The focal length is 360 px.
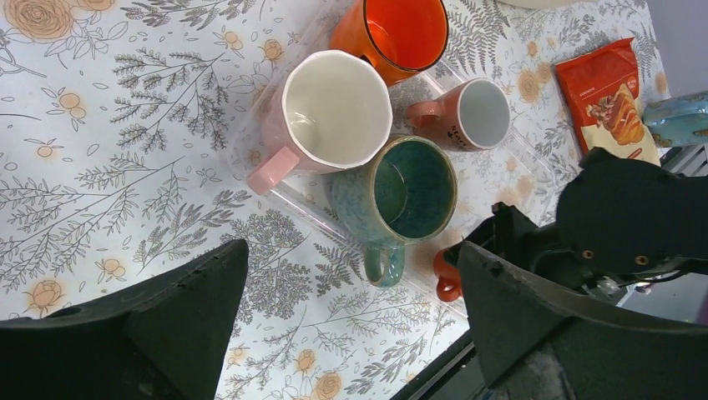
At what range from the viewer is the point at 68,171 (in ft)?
0.893

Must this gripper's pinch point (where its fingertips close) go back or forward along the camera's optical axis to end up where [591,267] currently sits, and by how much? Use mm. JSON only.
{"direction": "forward", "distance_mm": 31}

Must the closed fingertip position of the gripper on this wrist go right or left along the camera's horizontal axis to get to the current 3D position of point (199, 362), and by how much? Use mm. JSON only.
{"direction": "left", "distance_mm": 43}

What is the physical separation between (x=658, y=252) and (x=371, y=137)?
181 mm

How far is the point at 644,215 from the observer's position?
0.163 meters

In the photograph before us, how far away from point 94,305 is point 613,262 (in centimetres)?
20.5

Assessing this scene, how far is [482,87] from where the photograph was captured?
13.73 inches

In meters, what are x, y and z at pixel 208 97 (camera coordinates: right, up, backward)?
(-0.131, 0.094, -0.317)

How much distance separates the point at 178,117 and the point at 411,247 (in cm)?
27.1

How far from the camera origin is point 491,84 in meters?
0.345

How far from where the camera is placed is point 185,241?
0.308 metres

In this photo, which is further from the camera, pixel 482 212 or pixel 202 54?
pixel 482 212

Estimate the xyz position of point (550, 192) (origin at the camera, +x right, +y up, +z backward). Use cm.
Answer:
(28.4, 1.6, -52.0)

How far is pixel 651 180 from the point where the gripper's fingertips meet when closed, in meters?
0.141

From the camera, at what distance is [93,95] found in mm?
280

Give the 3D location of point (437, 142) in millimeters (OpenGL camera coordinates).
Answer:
(85, 63, -372)

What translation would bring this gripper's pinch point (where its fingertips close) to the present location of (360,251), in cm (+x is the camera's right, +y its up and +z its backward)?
(0.7, -3.2, -23.3)

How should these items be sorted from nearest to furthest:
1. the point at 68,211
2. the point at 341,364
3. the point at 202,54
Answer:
the point at 68,211 < the point at 202,54 < the point at 341,364

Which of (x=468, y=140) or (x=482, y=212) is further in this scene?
(x=482, y=212)

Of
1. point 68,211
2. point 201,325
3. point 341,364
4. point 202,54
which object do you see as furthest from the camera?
point 341,364

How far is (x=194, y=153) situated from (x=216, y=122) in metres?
0.034

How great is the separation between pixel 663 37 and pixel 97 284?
3.111 feet

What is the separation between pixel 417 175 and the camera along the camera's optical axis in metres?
0.350

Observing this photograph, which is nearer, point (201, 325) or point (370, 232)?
point (201, 325)

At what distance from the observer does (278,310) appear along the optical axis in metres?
0.344

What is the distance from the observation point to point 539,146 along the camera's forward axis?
0.511 meters
